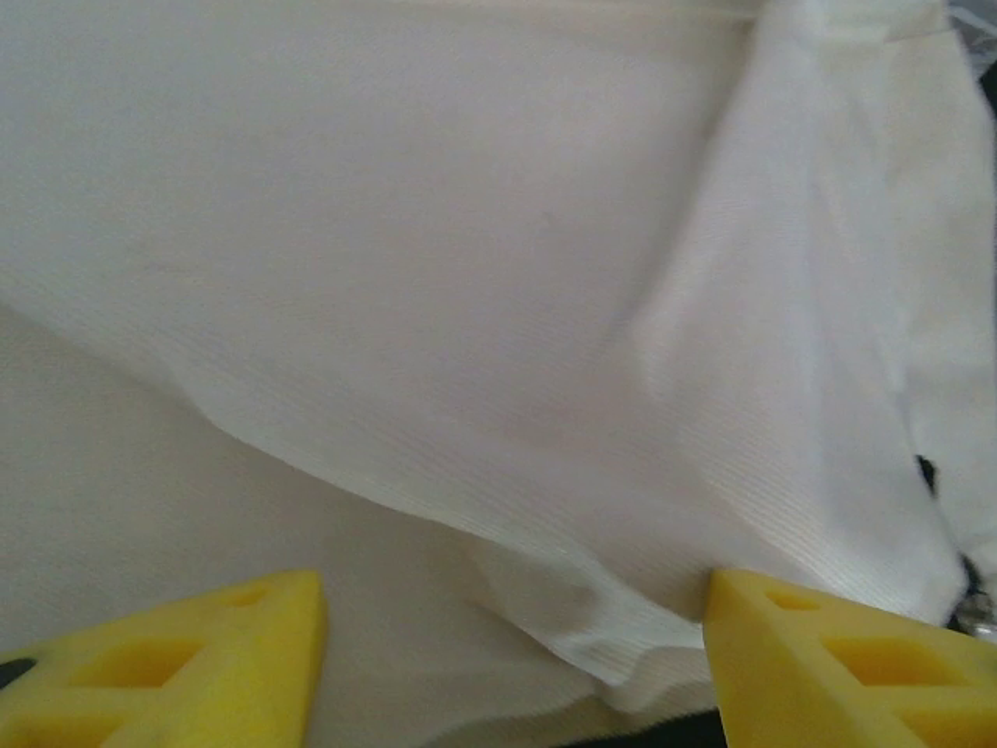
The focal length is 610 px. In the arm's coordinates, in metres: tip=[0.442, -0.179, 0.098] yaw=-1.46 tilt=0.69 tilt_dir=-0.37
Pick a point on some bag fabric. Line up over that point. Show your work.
Bag fabric: pixel (517, 318)
Going straight down, the gripper lands at: (478, 584)
Error right in the picture ≈ 0.012 m
Error up in the picture ≈ 0.052 m
Picture right, in the arm's axes = (cos(yaw), sin(yaw)) = (cos(-1.46), sin(-1.46)) = (0.111, -0.994)
Picture up, in the arm's axes = (-sin(yaw), cos(yaw)) = (0.994, 0.111)
Move = error right × picture right + error up × picture up = 0.012 × (0.111, -0.994) + 0.052 × (0.994, 0.111) = (0.053, -0.006) m
New position = tip + move = (0.442, -0.179) + (0.053, -0.006) = (0.495, -0.185) m
Distance to move = √(0.053² + (-0.006)²) = 0.053 m
Lined up before the move (within 0.02 m)? 0.053 ≥ 0.02, so no
